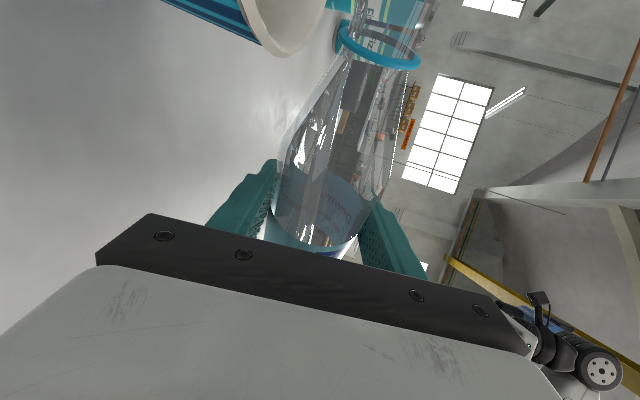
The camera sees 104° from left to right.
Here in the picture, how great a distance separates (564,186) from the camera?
4320 millimetres

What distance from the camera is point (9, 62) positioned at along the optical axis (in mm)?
89

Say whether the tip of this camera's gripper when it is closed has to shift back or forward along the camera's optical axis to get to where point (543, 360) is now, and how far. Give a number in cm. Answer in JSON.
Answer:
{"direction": "forward", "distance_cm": 25.3}

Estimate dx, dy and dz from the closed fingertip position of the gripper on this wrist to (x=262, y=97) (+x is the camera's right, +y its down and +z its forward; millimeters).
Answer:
(-63, -104, 92)

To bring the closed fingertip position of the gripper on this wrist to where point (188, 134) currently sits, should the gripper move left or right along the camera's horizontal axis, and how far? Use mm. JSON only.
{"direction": "left", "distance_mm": 97}

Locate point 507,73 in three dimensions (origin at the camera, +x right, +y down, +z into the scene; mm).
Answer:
(5574, -3761, 7431)

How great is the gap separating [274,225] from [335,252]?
0.039 m

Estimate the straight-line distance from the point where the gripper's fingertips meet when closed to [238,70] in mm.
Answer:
131

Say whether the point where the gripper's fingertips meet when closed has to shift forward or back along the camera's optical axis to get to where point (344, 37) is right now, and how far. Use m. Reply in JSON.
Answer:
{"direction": "back", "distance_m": 0.101}

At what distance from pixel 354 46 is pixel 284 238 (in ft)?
0.325

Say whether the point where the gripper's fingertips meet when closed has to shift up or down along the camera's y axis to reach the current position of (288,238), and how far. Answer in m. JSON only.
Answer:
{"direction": "down", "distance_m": 0.031}

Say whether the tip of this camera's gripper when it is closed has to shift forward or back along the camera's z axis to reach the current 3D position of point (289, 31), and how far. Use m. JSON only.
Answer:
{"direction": "back", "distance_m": 0.082}

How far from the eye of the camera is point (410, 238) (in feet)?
25.778

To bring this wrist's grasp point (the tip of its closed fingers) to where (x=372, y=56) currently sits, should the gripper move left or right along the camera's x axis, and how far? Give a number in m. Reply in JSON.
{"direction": "right", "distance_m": 0.017}

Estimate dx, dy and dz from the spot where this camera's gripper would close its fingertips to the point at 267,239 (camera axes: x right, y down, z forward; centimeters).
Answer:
(-3.4, 3.5, -2.1)

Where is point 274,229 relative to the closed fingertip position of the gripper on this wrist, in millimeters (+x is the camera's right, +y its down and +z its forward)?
(-26, 27, -39)

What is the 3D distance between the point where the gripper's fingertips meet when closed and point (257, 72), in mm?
148

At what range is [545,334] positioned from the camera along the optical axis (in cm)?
44.7

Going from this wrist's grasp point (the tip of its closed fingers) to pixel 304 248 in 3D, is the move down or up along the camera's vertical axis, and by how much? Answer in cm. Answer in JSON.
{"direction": "down", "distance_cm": 3.6}
